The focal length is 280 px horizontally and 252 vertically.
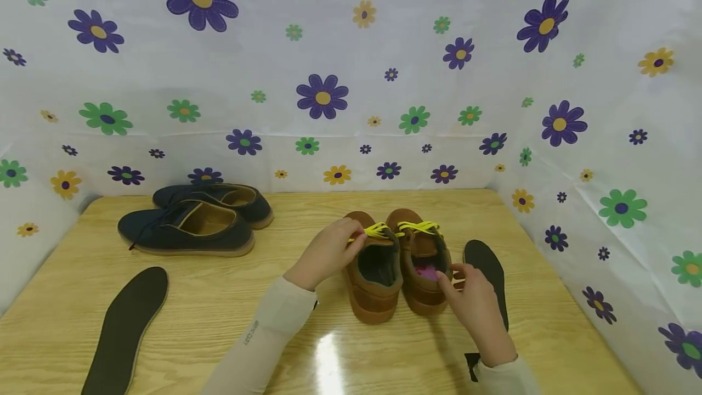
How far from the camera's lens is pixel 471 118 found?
63.3 centimetres

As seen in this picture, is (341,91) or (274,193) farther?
(274,193)

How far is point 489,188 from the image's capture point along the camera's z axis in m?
0.802

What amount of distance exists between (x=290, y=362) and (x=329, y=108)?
1.621ft

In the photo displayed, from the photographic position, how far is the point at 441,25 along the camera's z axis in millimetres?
494

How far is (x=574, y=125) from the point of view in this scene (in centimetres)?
53.2

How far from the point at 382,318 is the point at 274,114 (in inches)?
18.41

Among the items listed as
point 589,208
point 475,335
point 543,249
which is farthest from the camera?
point 543,249

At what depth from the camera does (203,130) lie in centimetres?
55.5

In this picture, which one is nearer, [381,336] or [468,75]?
[381,336]

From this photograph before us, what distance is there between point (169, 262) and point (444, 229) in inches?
23.07

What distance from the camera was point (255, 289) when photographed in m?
0.514

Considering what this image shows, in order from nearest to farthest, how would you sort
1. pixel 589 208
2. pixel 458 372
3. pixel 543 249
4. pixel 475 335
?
pixel 475 335 → pixel 458 372 → pixel 589 208 → pixel 543 249

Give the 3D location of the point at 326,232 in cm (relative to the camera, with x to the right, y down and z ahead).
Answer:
(-5.3, 5.7, 40.7)

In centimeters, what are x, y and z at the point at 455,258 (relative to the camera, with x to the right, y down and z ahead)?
(20.3, 14.8, 61.5)

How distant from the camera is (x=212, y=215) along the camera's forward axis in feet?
1.851

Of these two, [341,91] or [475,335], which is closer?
[475,335]

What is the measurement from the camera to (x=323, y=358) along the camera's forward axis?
43.8 centimetres

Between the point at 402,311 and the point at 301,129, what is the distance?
17.45 inches

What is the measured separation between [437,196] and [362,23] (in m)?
0.477

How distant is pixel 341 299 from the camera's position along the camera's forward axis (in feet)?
1.700

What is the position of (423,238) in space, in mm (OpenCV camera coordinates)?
(119, 89, 548)

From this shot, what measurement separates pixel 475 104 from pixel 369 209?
35.9 cm
